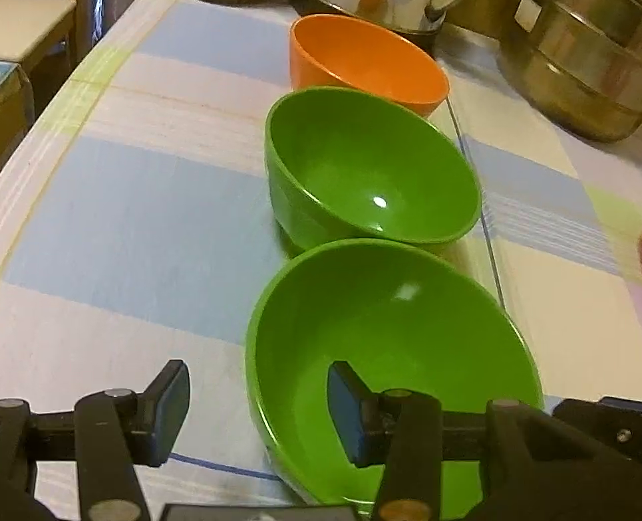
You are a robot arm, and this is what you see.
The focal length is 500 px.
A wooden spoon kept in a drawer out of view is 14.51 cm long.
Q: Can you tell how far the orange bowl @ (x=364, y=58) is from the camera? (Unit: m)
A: 0.478
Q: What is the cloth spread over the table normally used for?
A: It is normally used to cover and protect a table.
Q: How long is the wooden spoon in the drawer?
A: The wooden spoon is 14.51 cm long.
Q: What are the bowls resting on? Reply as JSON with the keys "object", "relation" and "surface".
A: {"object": "bowls", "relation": "on", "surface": "checked tablecloth"}
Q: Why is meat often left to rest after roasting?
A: Resting helps the meat keep more of its juices when it is cut.
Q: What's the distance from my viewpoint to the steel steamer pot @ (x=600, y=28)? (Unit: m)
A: 0.507
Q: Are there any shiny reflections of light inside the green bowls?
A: Yes, there are bright spots of reflected light inside the green bowls.
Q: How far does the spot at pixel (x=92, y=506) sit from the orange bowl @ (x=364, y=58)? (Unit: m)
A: 0.489
